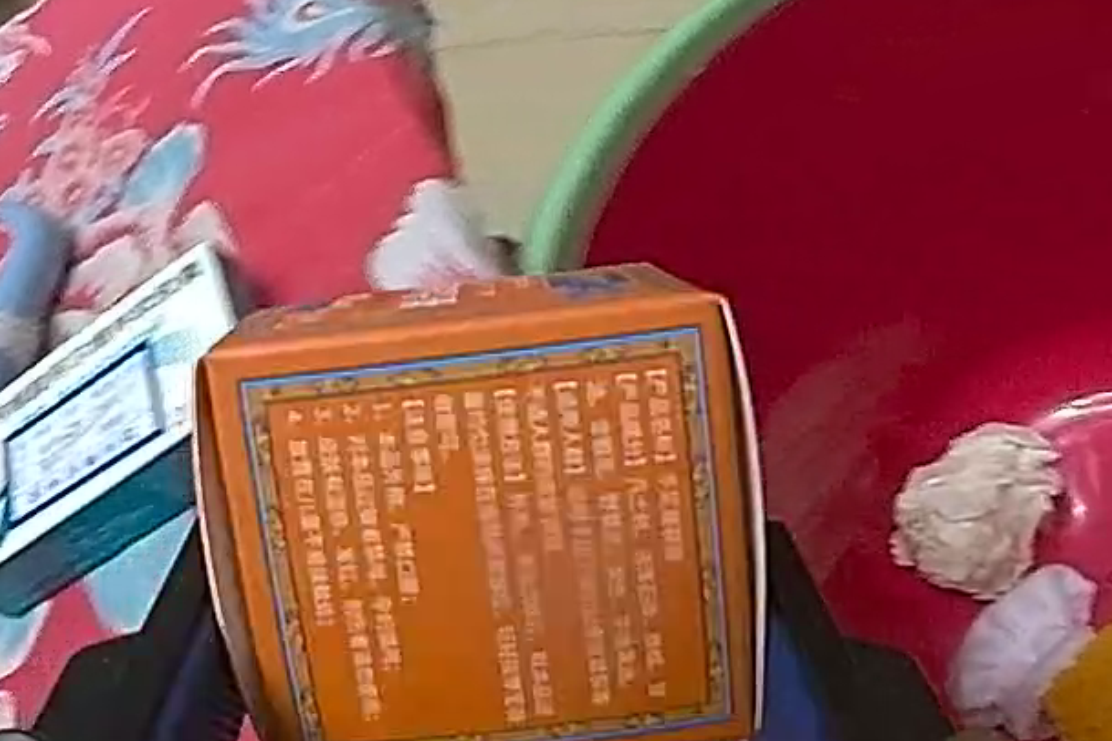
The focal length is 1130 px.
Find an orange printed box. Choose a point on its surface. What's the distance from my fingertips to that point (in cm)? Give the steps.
Where the fingertips would meet: pixel (504, 568), depth ≈ 12.9 cm
Orange printed box: pixel (488, 530), depth ≈ 9.7 cm
Forward = object depth - fingertip depth = 9.7 - 12.9 = -3.2 cm
Right of the fingertips ≈ -0.2 cm
Down from the fingertips ≈ -1.3 cm
Distance = √(forward² + right² + down²) = √((-3.2)² + (-0.2)² + (-1.3)²) = 3.5 cm
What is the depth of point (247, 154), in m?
0.304
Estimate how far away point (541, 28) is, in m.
1.201
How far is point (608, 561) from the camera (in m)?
0.096
